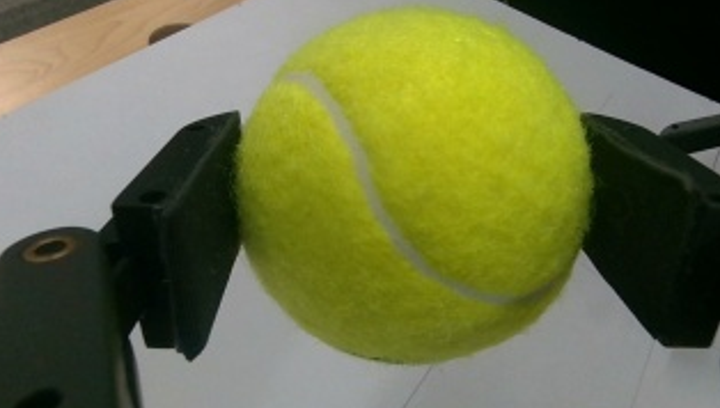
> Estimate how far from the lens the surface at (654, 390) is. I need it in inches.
About 10.0 inches.
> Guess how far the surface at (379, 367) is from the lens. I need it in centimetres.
About 24.2 centimetres.
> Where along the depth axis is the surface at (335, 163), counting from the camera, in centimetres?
About 8.1 centimetres.
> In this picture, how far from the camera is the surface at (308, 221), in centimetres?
About 8.5 centimetres.
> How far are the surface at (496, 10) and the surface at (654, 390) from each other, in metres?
About 0.362 metres.
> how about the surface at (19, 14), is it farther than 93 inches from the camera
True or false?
False.
